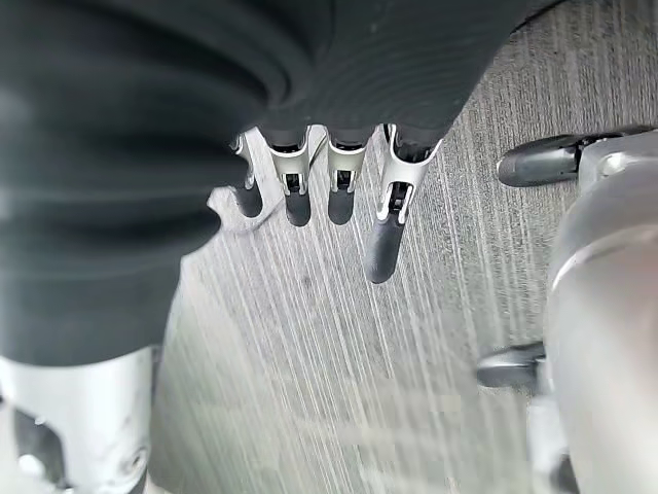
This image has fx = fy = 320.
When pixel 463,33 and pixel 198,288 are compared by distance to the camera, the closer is pixel 463,33.
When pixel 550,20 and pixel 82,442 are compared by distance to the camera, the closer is pixel 82,442.
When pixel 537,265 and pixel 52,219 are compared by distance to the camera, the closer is pixel 52,219.
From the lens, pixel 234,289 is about 97.8cm away.
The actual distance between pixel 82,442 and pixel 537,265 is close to 65.3cm.
